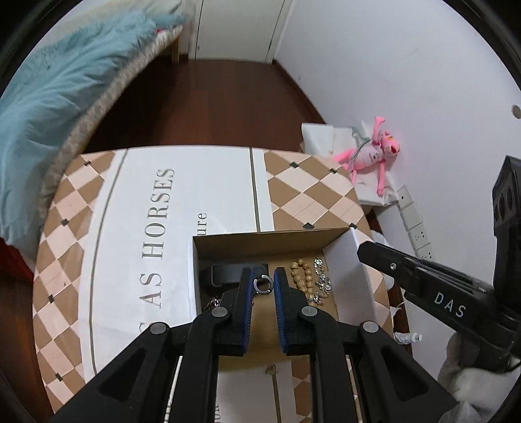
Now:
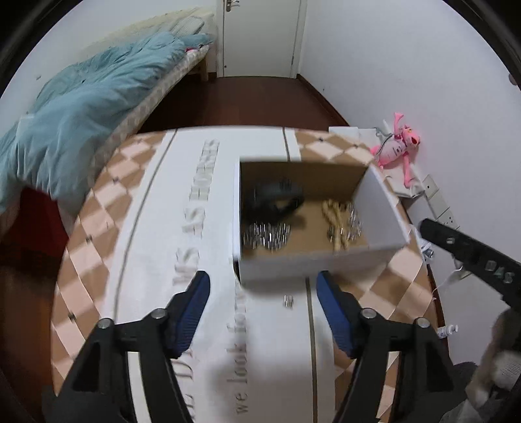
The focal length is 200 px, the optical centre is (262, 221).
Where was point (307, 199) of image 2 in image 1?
[273, 260]
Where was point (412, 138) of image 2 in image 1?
[391, 147]
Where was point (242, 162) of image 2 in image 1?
[195, 238]
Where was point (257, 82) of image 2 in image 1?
[230, 66]
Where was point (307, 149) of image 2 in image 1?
[277, 179]
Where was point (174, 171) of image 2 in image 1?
[123, 216]
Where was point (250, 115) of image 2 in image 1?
[219, 104]
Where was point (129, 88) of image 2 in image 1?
[80, 89]
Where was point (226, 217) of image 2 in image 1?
[184, 284]
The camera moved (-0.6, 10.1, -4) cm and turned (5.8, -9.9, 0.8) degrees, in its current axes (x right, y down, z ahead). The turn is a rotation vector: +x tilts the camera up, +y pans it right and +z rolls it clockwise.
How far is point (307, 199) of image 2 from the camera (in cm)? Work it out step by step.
In image 1: (273, 260)
Lens distortion: small
Corrected for the turn = (273, 260) rotated by (-5.8, 9.9, -0.8) degrees = (310, 282)
Parallax in y = 282 - 199 = 83 px
Pixels from centre = 282 - 221 = 61 px
Depth = (focal length * move down - pixels from centre * move ahead) / parallax = (200 * 10.1 - 61 * (-4)) / 83 = (2020 - (-244)) / 83 = 2264 / 83 = 27.3 cm
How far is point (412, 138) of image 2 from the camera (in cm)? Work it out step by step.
In image 1: (391, 147)
Lens distortion: too large to triangulate
Depth by eye ≈ 59.5 cm
